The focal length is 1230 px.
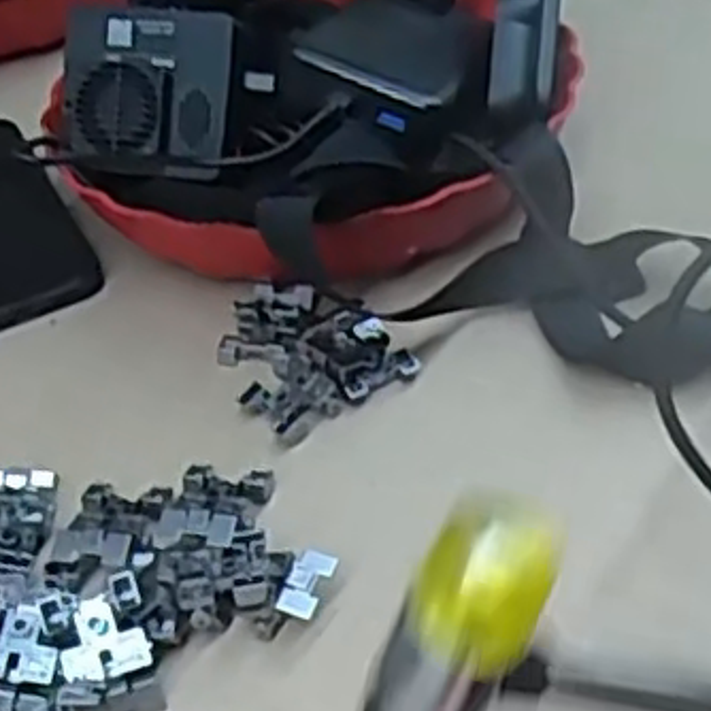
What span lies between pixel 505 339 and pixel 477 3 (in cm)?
23.0

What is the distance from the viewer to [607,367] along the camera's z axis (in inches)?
19.10

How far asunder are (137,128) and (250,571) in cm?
23.0

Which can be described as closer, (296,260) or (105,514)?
(105,514)

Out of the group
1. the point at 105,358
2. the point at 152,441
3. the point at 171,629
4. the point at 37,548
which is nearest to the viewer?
the point at 171,629

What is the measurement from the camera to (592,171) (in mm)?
677

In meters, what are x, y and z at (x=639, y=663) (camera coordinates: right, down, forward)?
(0.089, 0.096, 0.378)

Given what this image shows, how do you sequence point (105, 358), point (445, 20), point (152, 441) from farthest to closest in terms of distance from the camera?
point (445, 20), point (105, 358), point (152, 441)

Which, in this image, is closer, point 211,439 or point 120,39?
point 211,439

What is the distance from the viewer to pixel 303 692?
39.1 centimetres

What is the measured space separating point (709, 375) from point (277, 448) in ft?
0.55

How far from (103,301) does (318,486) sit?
16.5 cm

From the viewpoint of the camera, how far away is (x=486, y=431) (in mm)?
472

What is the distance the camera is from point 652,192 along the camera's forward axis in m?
0.68

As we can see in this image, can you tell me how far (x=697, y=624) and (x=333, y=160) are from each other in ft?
0.71

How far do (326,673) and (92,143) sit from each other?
28.1cm

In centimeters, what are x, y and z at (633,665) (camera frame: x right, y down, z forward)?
(8.7, 9.7, 37.7)

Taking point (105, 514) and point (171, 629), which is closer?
point (171, 629)

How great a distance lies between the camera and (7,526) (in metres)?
0.45

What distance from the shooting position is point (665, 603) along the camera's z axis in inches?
15.52

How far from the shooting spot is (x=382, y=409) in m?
0.49

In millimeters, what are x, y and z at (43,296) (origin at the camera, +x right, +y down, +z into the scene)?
(-142, -26, 570)

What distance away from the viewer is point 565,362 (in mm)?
496
